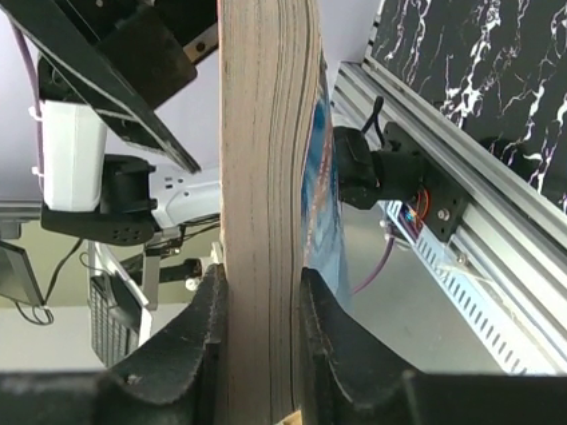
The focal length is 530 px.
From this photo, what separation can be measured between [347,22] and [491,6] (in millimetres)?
334

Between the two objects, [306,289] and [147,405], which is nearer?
[147,405]

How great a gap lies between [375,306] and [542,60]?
422 millimetres

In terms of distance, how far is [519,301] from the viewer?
512mm

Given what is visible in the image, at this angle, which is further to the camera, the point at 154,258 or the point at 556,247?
the point at 154,258

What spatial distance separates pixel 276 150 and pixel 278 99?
0.013 m

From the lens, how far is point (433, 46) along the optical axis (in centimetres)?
65.0

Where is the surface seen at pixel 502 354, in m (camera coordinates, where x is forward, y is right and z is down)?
(0.534, 0.221, 0.144)

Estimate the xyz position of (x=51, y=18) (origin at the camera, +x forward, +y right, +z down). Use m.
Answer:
(0.237, -0.107, -0.090)

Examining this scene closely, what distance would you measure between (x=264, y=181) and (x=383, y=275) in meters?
0.657

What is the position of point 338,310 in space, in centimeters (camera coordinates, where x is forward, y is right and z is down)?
(10.1, 1.1, 1.9)

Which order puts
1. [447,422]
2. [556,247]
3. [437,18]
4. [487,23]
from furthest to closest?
[437,18], [487,23], [556,247], [447,422]

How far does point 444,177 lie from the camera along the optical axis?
615 mm

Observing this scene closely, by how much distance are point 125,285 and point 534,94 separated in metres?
0.667

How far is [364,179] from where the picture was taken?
594 millimetres

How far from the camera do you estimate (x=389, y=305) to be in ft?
2.432

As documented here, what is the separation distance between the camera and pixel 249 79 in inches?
5.12

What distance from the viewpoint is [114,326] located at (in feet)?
3.138

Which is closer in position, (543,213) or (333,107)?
(543,213)

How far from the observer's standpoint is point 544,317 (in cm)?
48.5

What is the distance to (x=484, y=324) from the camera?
558 mm

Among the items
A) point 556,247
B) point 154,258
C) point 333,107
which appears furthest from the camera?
point 154,258

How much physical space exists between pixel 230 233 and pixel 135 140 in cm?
17.4
